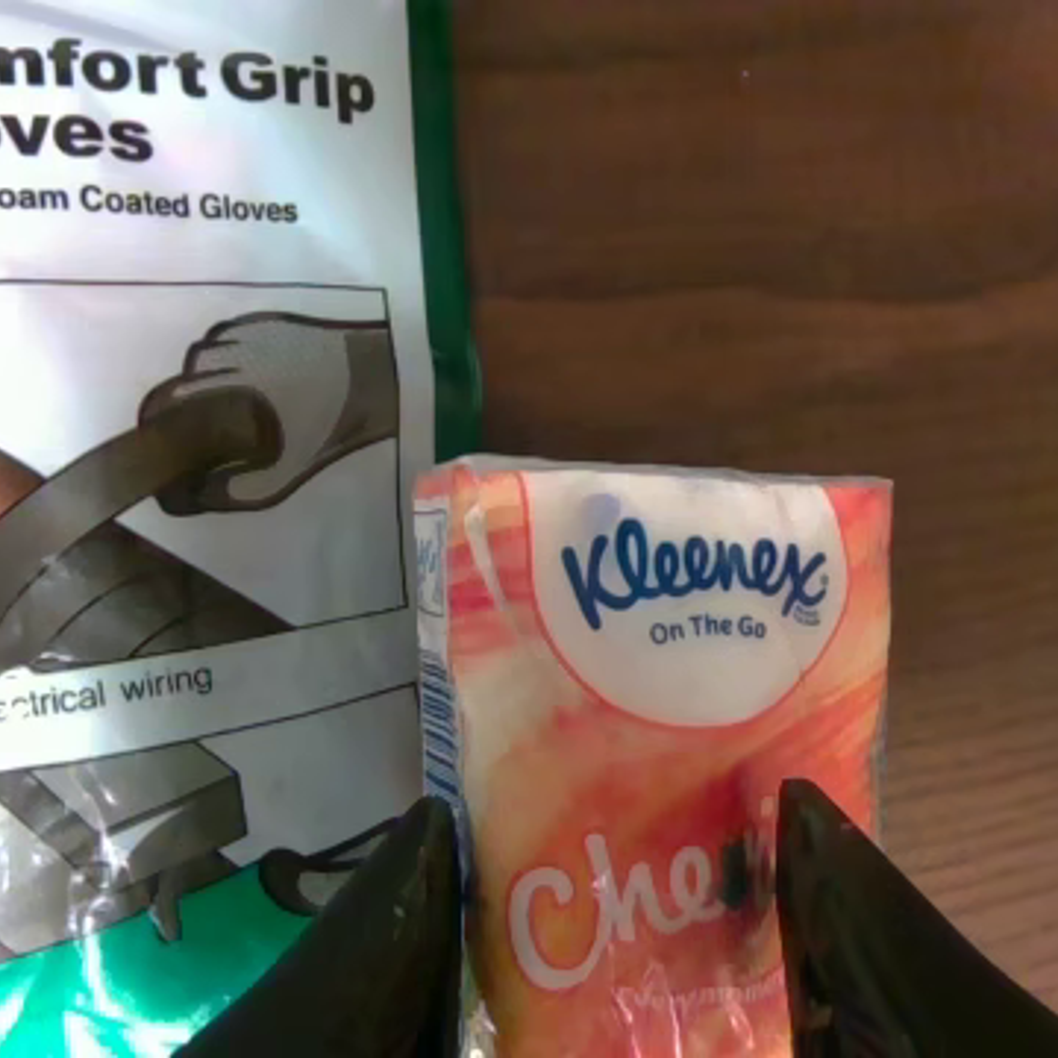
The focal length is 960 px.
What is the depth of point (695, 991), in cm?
9.0
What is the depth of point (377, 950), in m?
0.067
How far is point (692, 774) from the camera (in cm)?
9.0
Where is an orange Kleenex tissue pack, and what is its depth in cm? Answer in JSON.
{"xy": [653, 603], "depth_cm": 8.9}
